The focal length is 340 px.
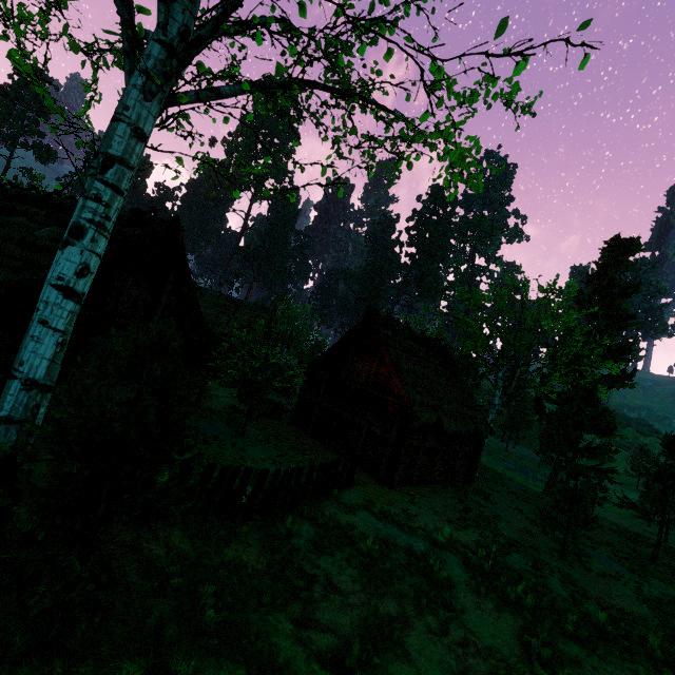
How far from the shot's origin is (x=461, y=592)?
8531 millimetres

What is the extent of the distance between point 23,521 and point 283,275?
223 feet

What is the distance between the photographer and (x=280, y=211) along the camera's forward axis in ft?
227

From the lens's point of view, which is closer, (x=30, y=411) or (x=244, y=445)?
(x=30, y=411)

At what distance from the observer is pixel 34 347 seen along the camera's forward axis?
498 cm

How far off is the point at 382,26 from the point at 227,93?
399 cm

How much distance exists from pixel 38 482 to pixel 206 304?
29680mm

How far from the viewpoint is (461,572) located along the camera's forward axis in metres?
9.53

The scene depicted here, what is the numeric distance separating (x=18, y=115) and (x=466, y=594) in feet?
267

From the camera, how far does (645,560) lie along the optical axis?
1573 centimetres

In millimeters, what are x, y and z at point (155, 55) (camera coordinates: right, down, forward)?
(-2927, -4539, 5430)

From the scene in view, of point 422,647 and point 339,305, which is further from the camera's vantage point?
point 339,305

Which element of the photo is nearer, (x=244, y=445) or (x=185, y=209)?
(x=244, y=445)

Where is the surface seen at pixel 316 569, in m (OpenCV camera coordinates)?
(-0.47, 5.25, 7.65)

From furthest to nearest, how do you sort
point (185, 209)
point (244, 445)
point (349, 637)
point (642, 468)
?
point (185, 209) > point (642, 468) > point (244, 445) > point (349, 637)

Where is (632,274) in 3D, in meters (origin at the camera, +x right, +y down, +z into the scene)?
(64.96, -13.83, 74.38)

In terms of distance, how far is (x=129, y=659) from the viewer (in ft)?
12.5

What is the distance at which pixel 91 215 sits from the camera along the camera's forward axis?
526cm

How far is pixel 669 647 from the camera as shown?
27.0ft

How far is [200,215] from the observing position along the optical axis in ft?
240

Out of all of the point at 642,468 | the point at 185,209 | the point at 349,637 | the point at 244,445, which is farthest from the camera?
the point at 185,209

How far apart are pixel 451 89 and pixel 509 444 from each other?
5886cm

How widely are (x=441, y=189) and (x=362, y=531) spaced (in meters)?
67.2
